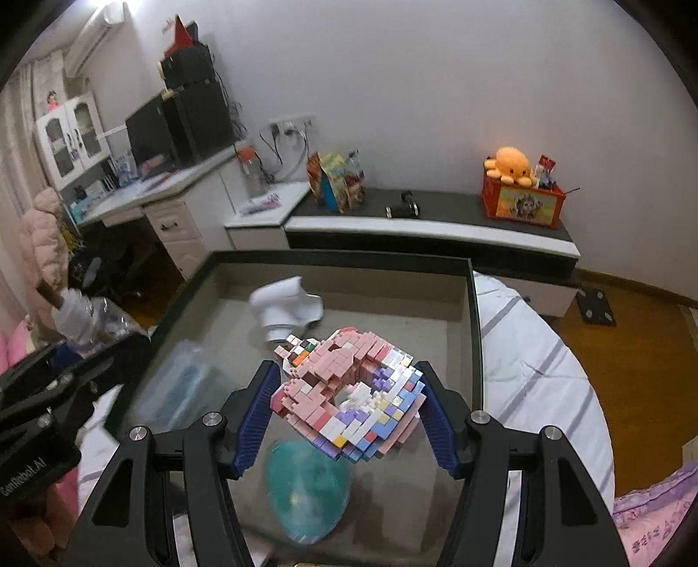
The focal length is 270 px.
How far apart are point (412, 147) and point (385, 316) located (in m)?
1.012

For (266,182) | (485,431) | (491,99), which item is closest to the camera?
(485,431)

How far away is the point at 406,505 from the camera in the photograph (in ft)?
0.449

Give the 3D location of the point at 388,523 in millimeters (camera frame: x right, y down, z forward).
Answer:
(30, 147, 129)

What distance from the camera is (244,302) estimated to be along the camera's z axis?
29.3 cm

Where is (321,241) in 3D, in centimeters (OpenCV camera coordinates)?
(-8.7, -22.1, 102.4)

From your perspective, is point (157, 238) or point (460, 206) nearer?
point (460, 206)

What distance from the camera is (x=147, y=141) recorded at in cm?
103.1

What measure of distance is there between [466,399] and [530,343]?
0.103 metres

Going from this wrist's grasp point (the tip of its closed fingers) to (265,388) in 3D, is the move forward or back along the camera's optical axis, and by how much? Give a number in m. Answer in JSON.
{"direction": "back", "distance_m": 0.036}

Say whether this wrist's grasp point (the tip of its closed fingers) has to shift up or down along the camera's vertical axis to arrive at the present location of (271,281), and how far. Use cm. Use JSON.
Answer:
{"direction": "up", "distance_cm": 5.6}

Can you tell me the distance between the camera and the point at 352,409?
0.086 meters

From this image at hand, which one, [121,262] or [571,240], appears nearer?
[571,240]

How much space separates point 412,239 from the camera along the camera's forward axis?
89.3 cm

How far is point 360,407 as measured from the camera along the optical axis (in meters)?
0.087

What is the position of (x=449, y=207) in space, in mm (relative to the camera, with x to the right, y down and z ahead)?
(420, -362, 966)

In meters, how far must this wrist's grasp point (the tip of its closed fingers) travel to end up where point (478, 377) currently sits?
0.083

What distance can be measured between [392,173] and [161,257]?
6.479 ft

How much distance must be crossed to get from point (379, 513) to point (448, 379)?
0.381 ft

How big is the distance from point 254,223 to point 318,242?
28.4 cm

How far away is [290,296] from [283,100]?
3.846 feet

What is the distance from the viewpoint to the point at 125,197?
1.020 m

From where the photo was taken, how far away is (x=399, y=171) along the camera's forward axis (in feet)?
3.539

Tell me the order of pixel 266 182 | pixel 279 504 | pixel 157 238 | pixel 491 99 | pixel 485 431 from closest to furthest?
pixel 485 431, pixel 279 504, pixel 491 99, pixel 266 182, pixel 157 238

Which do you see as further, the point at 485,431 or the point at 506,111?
the point at 506,111

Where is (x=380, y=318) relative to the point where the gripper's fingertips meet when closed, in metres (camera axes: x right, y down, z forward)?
(0.033, -0.018, 0.122)

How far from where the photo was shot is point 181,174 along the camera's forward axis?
2.887 feet
